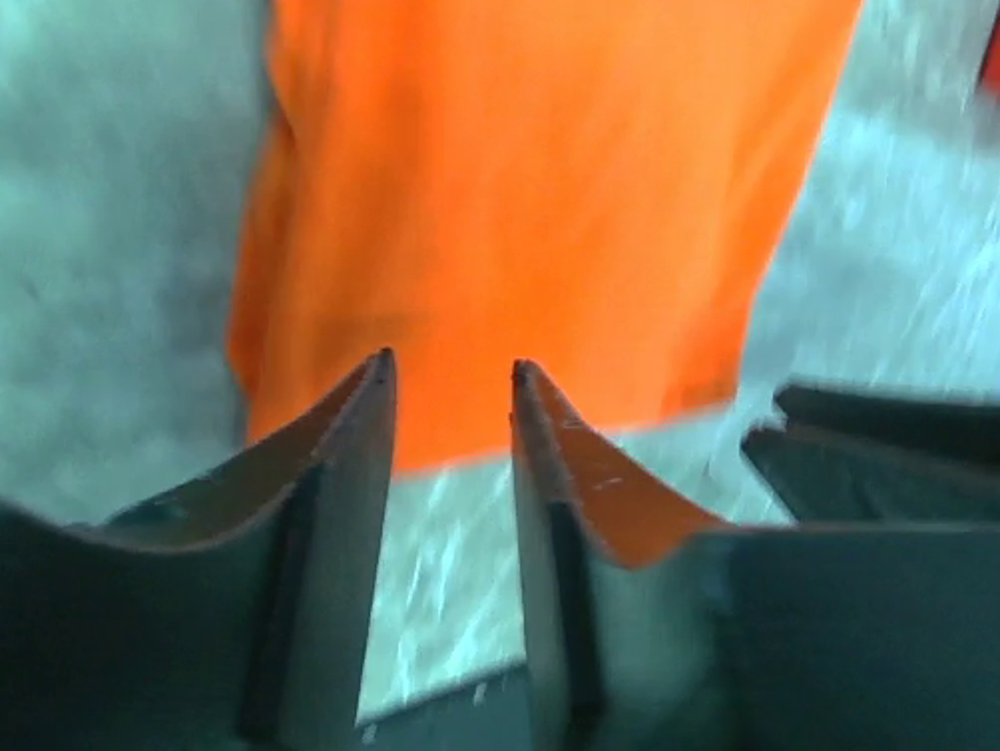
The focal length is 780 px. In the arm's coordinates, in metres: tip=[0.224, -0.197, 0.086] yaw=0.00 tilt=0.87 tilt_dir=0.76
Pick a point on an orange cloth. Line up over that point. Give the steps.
Orange cloth: at (562, 16)
Spot straight below the gripper: (327, 306)
Offset right in the picture ~ 0.068 m
Offset up in the picture ~ 0.065 m
Picture right, in the arm's axes = (cos(yaw), sin(yaw)) = (cos(0.00), sin(0.00)) = (1.000, 0.000)
Picture up, in the arm's axes = (-sin(yaw), cos(yaw)) = (0.000, 1.000)
Move = offset right * picture right + offset up * picture up = 0.068 * (1.000, 0.000) + 0.065 * (0.000, 1.000) = (0.068, 0.065) m
Target = tip + move = (0.224, -0.197) + (0.068, 0.065) = (0.292, -0.132) m
Distance to move = sqrt(0.068**2 + 0.065**2) = 0.094 m
Already lined up (within 0.02 m)? 0.094 >= 0.02, so no
